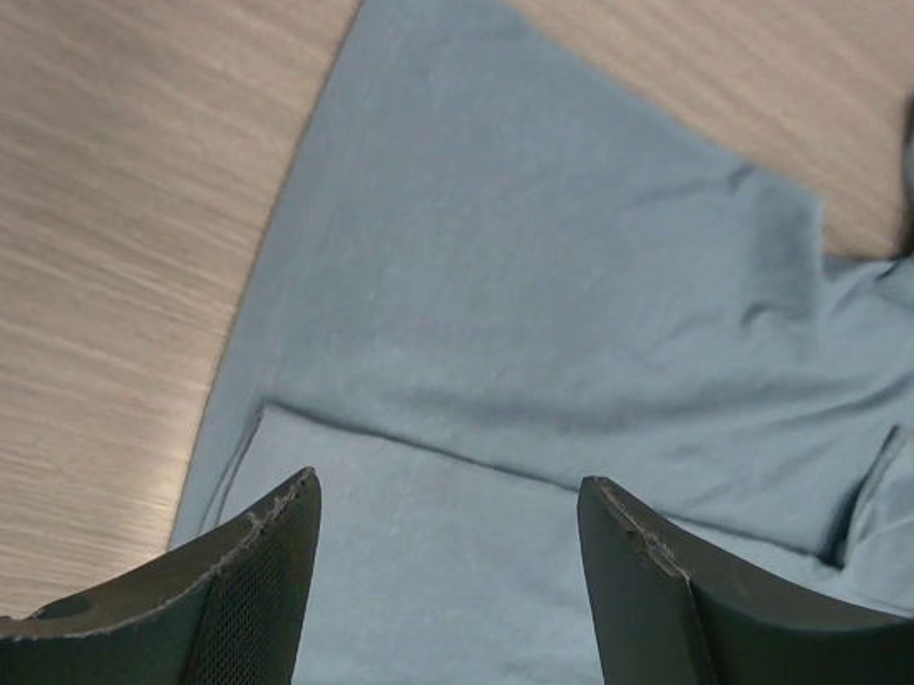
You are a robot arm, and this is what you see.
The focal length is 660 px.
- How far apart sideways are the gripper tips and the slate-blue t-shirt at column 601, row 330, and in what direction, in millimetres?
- Right: 74 mm.
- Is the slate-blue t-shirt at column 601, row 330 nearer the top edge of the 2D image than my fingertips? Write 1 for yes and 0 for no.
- 1.
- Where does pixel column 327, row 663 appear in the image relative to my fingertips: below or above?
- Below.
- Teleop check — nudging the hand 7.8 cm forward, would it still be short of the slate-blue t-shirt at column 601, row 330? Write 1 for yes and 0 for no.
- 1
